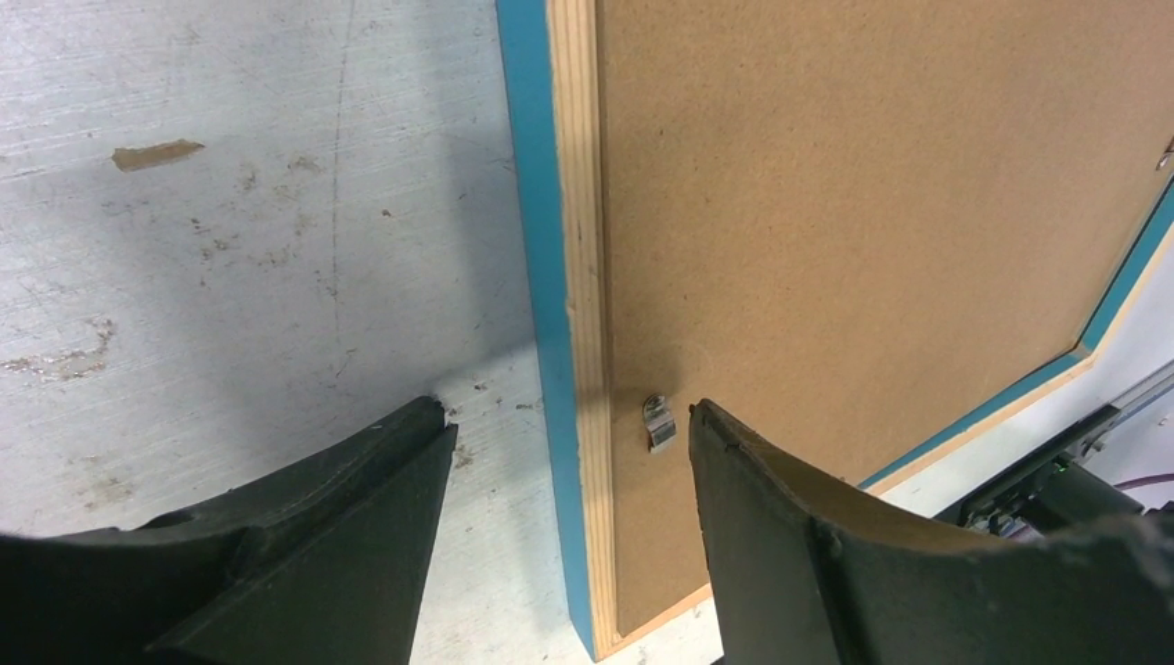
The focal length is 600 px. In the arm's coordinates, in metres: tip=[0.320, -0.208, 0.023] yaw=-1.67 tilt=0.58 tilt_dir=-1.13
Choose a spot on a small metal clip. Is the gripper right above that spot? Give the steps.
Small metal clip: pixel (658, 419)
Spot straight below the gripper: (559, 402)
Error right in the picture ≈ 0.029 m
Error up in the picture ≈ -0.015 m
Picture right, in the arm's axes = (cos(yaw), sin(yaw)) = (cos(-1.67), sin(-1.67)) = (-0.099, -0.995)
Picture up, in the arm's axes = (-sin(yaw), cos(yaw)) = (0.995, -0.099)
Move = error right · picture right + error up · picture up = 0.029 · (-0.099, -0.995) + (-0.015) · (0.995, -0.099) = (-0.018, -0.027) m
New position = tip + move = (0.320, -0.208) + (-0.018, -0.027) = (0.302, -0.235) m
Distance to move = √((-0.018)² + (-0.027)²) = 0.032 m
Lined up (within 0.02 m)? 0.032 ≥ 0.02, so no
